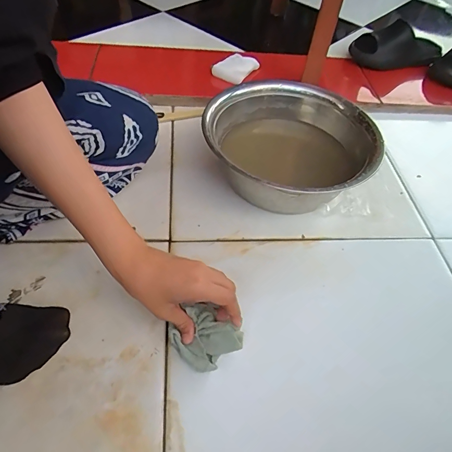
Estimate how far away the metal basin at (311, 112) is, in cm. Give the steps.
Endpoints: (206, 142), (384, 142)
Physical size: about 28.6 cm
Apparent size = 384 - 206 = 178 px
Focal length: about 360 px
Distance from the camera = focal length * physical size / apparent size = 360 * 28.6 / 178 = 57.8 cm
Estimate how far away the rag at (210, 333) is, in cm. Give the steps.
Endpoints: (182, 304), (235, 351)
Physical size: about 7.9 cm
Apparent size = sqrt((235 - 182)^2 + (351 - 304)^2) = 71 px
Distance from the camera = focal length * physical size / apparent size = 360 * 7.9 / 71 = 40.1 cm
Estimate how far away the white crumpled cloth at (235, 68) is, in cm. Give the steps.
Endpoints: (217, 78), (254, 58)
Physical size: about 9.1 cm
Apparent size = sqrt((254 - 217)^2 + (78 - 58)^2) = 42 px
Distance from the camera = focal length * physical size / apparent size = 360 * 9.1 / 42 = 78.0 cm
